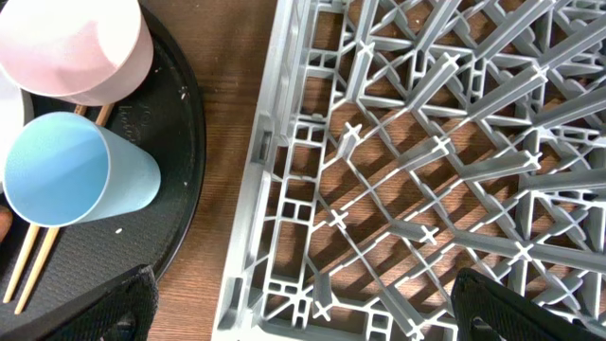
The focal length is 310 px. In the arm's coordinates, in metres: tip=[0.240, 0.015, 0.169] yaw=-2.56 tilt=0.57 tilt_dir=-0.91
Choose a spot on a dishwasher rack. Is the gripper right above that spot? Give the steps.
Dishwasher rack: at (352, 133)
Spot straight below the gripper: (311, 239)
Error right in the image ~ 0.026 m
Error up in the image ~ 0.069 m
Image right, in the arm's axes = (cos(yaw), sin(yaw)) = (cos(-2.56), sin(-2.56)) = (-0.836, -0.549)
Image up, in the arm's axes = (-sin(yaw), cos(yaw)) = (0.549, -0.836)
Move = error right * image right + error up * image up = 0.026 * (-0.836, -0.549) + 0.069 * (0.549, -0.836) = (0.016, -0.072) m
New position = tip + move = (0.240, 0.015) + (0.016, -0.072) = (0.256, -0.057) m
Length of the move = sqrt(0.016**2 + (-0.072)**2) = 0.074 m
Lined up (within 0.02 m)? 0.074 >= 0.02, so no
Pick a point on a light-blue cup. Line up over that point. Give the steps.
Light-blue cup: at (77, 180)
Spot straight below the gripper: (311, 239)
Error right in the image ~ -0.192 m
Error up in the image ~ 0.046 m
Image right, in the arm's axes = (cos(yaw), sin(yaw)) = (cos(-2.56), sin(-2.56)) = (-0.836, -0.549)
Image up, in the arm's axes = (-sin(yaw), cos(yaw)) = (0.549, -0.836)
Move = error right * image right + error up * image up = -0.192 * (-0.836, -0.549) + 0.046 * (0.549, -0.836) = (0.186, 0.067) m
New position = tip + move = (0.240, 0.015) + (0.186, 0.067) = (0.426, 0.082) m
Length of the move = sqrt(0.186**2 + 0.067**2) = 0.198 m
Lined up before the move (within 0.02 m)? 0.198 >= 0.02, so no
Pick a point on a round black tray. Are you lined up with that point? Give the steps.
Round black tray: at (180, 142)
Spot straight below the gripper: (311, 239)
Error right in the image ~ -0.122 m
Error up in the image ~ 0.085 m
Image right, in the arm's axes = (cos(yaw), sin(yaw)) = (cos(-2.56), sin(-2.56)) = (-0.836, -0.549)
Image up, in the arm's axes = (-sin(yaw), cos(yaw)) = (0.549, -0.836)
Move = error right * image right + error up * image up = -0.122 * (-0.836, -0.549) + 0.085 * (0.549, -0.836) = (0.149, -0.004) m
New position = tip + move = (0.240, 0.015) + (0.149, -0.004) = (0.389, 0.011) m
Length of the move = sqrt(0.149**2 + (-0.004)**2) = 0.149 m
Lined up (within 0.02 m)? 0.149 >= 0.02, so no
